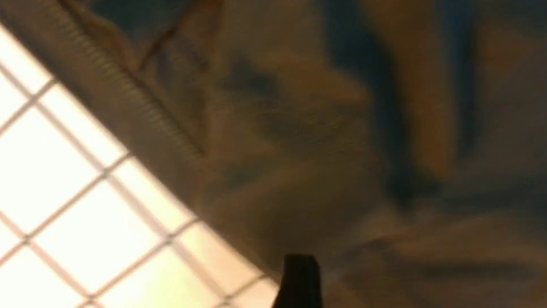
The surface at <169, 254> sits 8.7 inches from the camera.
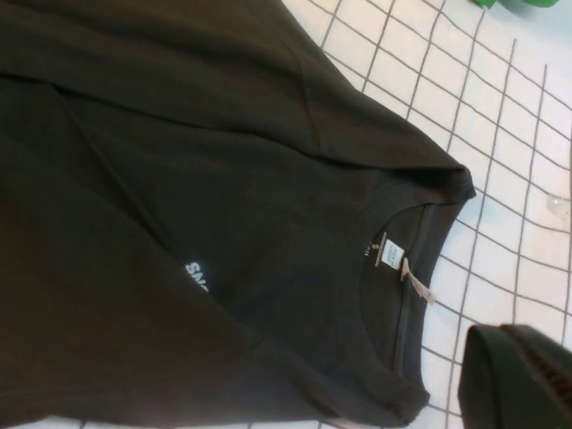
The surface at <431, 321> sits 16.9 inches from the camera.
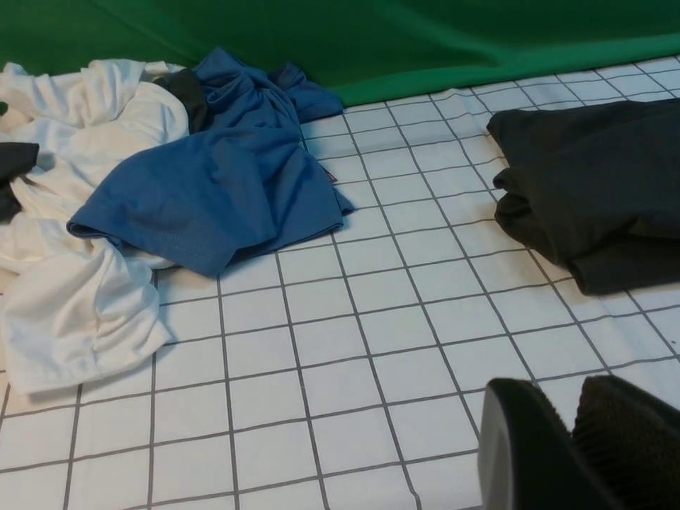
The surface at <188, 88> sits 24.2 inches from the camera.
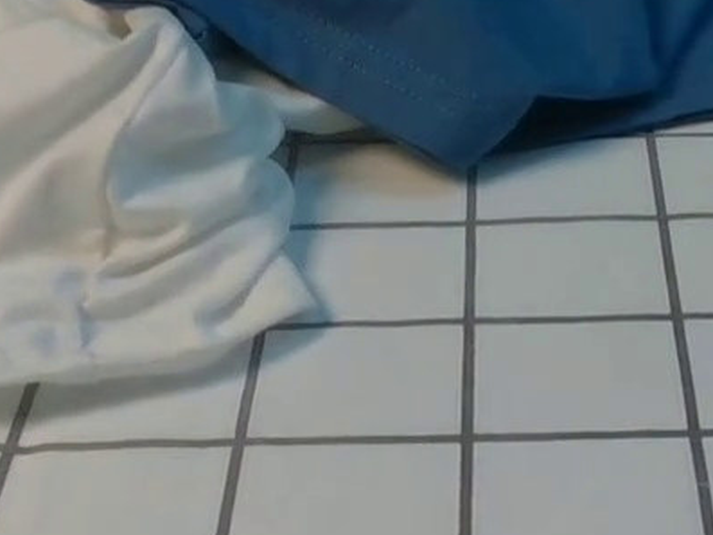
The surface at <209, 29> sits 17.2 inches from the camera.
